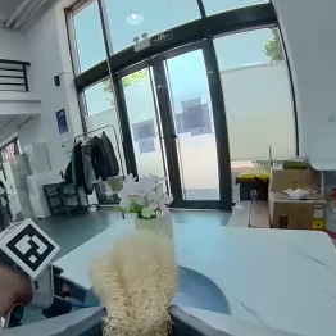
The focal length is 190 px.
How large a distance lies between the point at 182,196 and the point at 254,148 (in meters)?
1.26

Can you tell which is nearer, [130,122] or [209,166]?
[209,166]

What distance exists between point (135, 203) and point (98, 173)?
2.86 m

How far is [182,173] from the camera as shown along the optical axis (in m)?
3.01

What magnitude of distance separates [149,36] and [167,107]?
1.14 meters

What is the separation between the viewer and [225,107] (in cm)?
264.1

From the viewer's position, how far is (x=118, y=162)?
10.962 feet

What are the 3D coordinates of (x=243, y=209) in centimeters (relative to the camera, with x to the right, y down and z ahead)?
(82.8, 43.1, 205.0)

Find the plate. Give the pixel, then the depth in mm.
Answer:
(201, 289), 279 mm

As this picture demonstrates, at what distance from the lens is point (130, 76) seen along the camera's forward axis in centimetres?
311.9

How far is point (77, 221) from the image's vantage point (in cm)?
307.7

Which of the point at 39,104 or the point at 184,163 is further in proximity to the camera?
the point at 39,104

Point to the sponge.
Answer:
(136, 298)

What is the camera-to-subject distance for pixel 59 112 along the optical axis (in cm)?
350.3

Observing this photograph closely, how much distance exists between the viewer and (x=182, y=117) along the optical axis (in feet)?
9.46

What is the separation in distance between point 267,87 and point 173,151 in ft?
5.07

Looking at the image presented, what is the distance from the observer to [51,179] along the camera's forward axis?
3.72 m

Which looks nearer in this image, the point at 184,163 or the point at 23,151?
the point at 184,163

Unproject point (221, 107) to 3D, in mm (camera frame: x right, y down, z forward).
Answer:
(714, -824, 2629)
